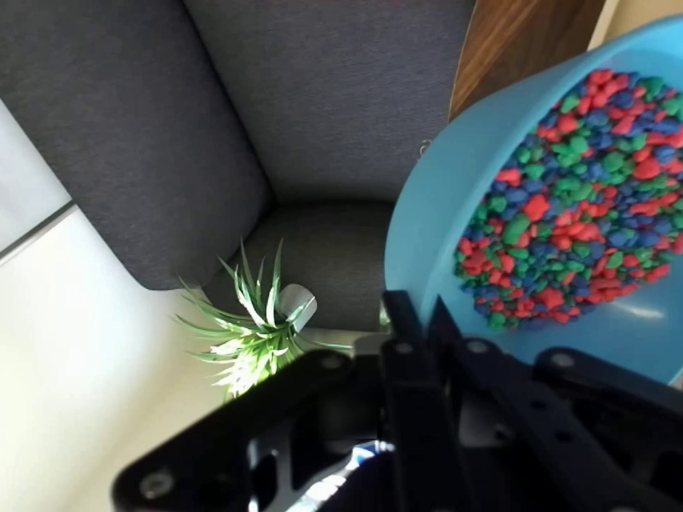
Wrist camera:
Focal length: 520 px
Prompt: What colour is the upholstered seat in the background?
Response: Dark grey

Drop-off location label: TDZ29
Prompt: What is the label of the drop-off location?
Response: TDZ29

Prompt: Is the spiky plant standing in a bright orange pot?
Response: No, the spiky plant's pot is whitish or silvery, not orange.

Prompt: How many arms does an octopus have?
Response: An octopus has eight arms.

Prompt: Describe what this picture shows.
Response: A sideways view past a black gripper shows a container full of small colorful pieces, with a leafy plant and a cushioned seat behind it.

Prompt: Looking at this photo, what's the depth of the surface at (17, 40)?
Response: Close to 40.0 in.

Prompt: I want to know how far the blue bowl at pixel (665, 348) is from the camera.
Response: About 8.8 in from the camera.

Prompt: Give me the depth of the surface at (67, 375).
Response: I'd say 49.6 in.

